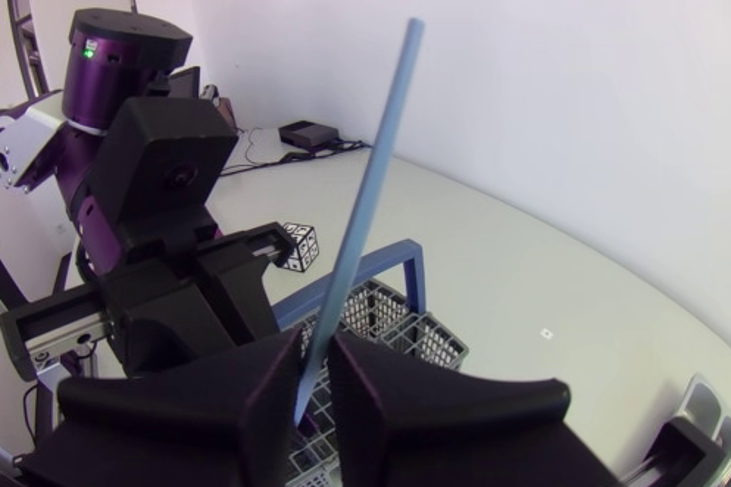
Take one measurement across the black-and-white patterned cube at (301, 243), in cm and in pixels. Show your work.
Real size ≈ 8.0 cm
Endpoints: (300, 271), (302, 225)
Size in the image = √((302 - 300)² + (271 - 225)²) = 46 px
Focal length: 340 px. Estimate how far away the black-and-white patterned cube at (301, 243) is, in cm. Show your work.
Distance from the camera = focal length × real size / size in the image = 340 × 8.0 / 46 = 59.1 cm
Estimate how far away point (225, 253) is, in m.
0.149
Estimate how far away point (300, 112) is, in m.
1.341
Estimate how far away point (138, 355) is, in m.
0.104
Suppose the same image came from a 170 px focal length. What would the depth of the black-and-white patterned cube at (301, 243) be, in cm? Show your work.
Distance from the camera = focal length × real size / size in the image = 170 × 8.0 / 46 = 29.6 cm
